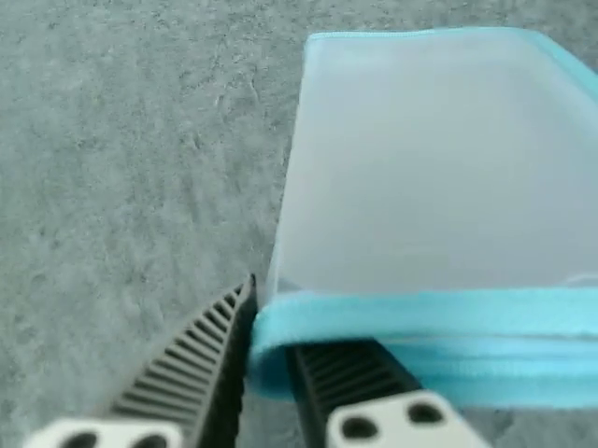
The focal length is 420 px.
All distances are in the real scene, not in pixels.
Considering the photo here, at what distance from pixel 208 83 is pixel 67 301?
132mm

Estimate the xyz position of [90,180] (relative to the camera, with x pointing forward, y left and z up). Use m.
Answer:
(0.213, 0.105, 0.026)

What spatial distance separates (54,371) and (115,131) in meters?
0.122

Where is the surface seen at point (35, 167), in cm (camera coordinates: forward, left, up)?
(21.8, 13.6, 3.3)

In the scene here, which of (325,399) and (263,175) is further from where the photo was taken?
(263,175)

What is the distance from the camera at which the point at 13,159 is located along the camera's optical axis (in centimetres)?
22.1

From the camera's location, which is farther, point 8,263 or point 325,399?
point 8,263

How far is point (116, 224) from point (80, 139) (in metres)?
0.057

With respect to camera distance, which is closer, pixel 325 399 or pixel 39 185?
pixel 325 399

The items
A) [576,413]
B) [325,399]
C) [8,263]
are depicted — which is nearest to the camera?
[325,399]

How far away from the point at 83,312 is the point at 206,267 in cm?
5.6

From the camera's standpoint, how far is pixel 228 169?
0.692 ft

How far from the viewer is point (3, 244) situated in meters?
0.202

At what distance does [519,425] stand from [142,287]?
0.162m

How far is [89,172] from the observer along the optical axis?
215 millimetres

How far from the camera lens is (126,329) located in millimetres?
182

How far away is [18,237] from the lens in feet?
0.665

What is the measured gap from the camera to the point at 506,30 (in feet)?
0.756

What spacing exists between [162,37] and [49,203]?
11.6 centimetres

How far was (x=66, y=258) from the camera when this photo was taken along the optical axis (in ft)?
0.645

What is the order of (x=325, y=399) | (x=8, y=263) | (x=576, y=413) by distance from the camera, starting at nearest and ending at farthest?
(x=325, y=399) → (x=576, y=413) → (x=8, y=263)

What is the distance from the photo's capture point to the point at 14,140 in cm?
22.6

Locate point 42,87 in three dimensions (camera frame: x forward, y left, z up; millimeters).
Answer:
(240, 146, 82)
